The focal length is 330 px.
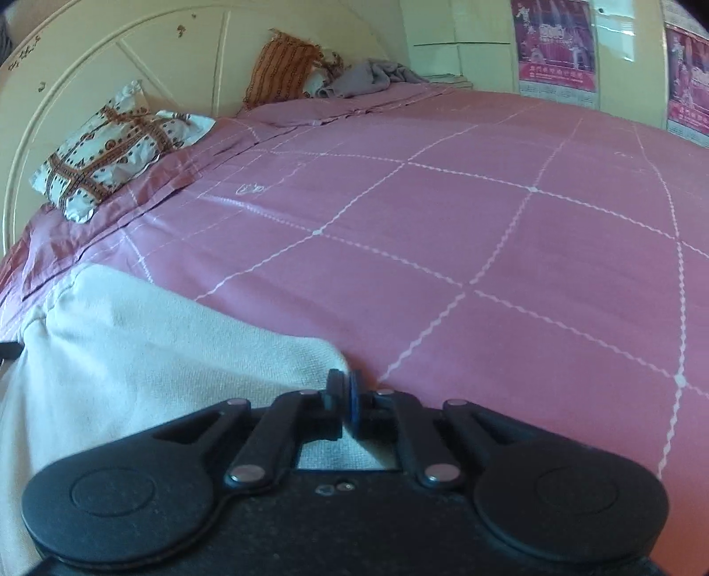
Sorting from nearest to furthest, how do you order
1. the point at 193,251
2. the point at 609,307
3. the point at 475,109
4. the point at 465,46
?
1. the point at 609,307
2. the point at 193,251
3. the point at 475,109
4. the point at 465,46

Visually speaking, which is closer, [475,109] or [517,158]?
[517,158]

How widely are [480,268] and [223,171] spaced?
1.727 ft

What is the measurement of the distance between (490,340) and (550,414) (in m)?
0.057

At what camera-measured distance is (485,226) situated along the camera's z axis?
0.857 ft

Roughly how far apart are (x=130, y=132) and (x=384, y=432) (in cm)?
81.3

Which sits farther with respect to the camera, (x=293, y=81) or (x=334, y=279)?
(x=293, y=81)

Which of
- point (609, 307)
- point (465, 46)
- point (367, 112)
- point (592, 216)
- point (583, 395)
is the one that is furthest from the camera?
point (465, 46)

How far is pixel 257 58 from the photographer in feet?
2.871

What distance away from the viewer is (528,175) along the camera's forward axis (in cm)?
32.5

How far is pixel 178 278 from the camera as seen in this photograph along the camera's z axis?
284 millimetres

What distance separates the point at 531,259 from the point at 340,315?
0.147 m

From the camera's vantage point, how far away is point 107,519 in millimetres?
35

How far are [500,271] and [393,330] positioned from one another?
91 millimetres

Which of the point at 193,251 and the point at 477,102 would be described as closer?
the point at 193,251

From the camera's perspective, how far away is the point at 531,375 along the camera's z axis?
153mm

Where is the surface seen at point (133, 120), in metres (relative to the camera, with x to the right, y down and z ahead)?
(-0.517, -0.438, 0.580)

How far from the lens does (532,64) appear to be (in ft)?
3.613

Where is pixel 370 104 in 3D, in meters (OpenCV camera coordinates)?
(0.058, -0.552, 0.806)

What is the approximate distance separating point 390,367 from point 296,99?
0.958 meters

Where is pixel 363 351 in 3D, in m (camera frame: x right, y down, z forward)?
(0.008, 0.028, 0.189)

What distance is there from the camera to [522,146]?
401 mm

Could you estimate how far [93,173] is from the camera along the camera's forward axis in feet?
1.668
